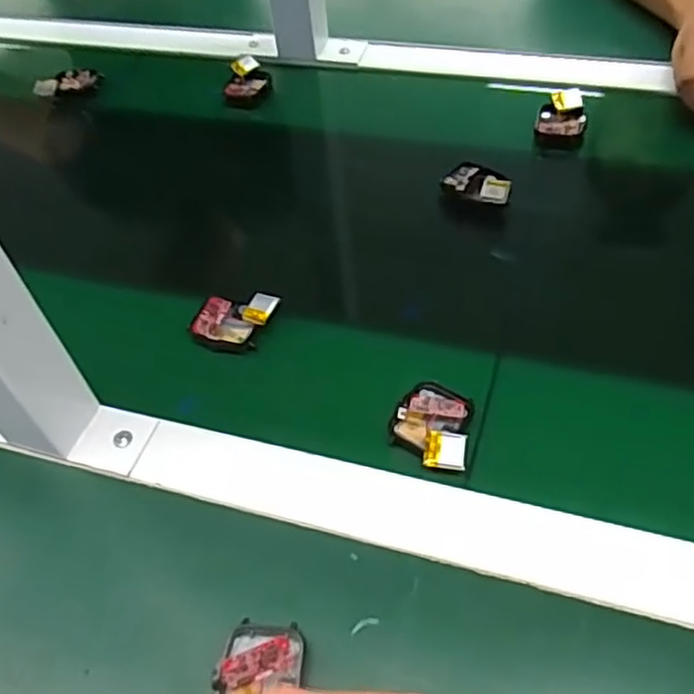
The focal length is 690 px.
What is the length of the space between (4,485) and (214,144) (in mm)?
941

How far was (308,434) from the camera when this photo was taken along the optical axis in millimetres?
386

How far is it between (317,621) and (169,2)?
2.637ft

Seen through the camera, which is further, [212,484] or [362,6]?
[362,6]

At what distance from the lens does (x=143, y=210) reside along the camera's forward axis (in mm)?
1199

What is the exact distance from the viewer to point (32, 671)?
32.5 cm

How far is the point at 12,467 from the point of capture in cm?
38.9

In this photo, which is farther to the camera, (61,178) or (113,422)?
(61,178)

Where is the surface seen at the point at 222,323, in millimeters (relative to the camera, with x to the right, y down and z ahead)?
(-81, -15, 446)

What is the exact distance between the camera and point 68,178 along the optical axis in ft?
3.596

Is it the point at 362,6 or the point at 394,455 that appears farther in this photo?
the point at 362,6

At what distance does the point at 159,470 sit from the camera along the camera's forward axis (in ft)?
1.268

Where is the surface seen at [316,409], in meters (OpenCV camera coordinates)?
(-0.018, 0.036, 0.401)

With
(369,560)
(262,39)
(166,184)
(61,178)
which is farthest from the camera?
(166,184)

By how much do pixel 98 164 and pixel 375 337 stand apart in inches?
32.97

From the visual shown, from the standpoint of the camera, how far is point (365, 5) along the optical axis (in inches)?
28.24

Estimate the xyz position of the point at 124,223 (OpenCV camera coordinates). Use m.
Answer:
(-0.384, -0.213, 1.193)

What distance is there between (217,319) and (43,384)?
12.0 centimetres

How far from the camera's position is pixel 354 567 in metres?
0.339

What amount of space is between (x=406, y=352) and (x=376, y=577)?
152mm

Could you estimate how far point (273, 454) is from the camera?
0.421 metres

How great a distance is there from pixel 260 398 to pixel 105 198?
87.4cm

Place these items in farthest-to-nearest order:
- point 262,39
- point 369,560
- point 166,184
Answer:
1. point 166,184
2. point 262,39
3. point 369,560
